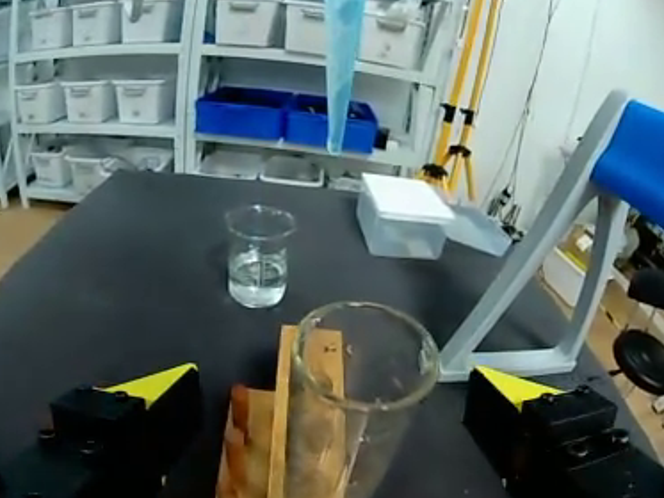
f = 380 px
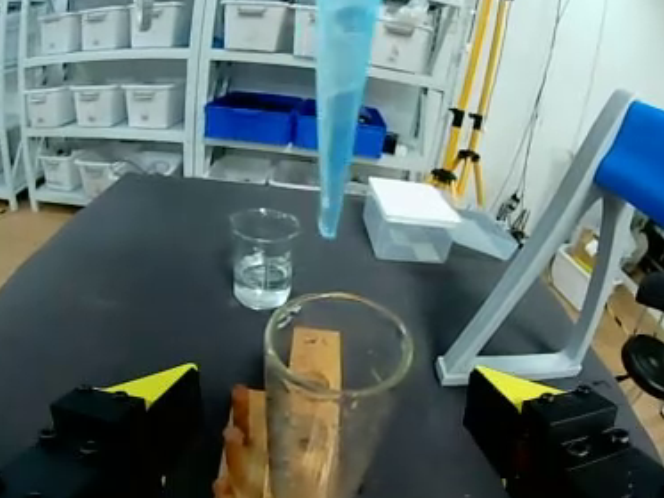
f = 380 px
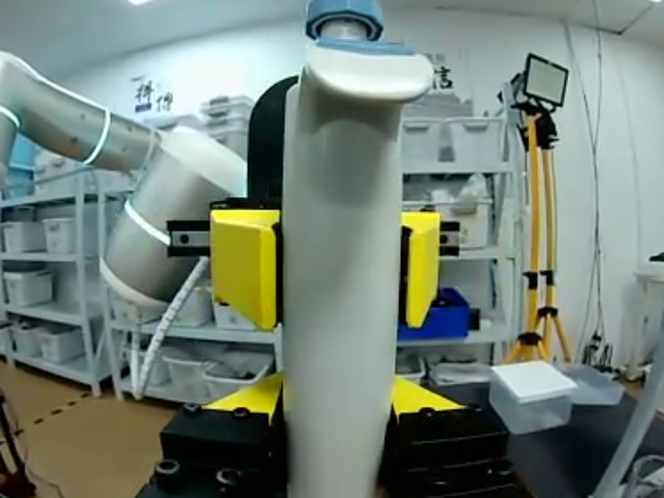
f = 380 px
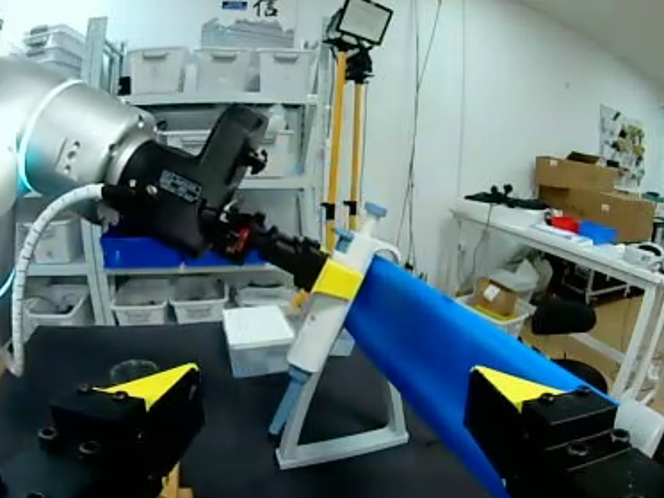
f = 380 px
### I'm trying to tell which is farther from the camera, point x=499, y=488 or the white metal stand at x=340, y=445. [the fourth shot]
The white metal stand at x=340, y=445.

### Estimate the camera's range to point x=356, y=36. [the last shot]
1520 millimetres.

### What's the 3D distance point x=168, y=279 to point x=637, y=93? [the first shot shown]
3370 millimetres.

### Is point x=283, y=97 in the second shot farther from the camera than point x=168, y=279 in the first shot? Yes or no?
Yes.

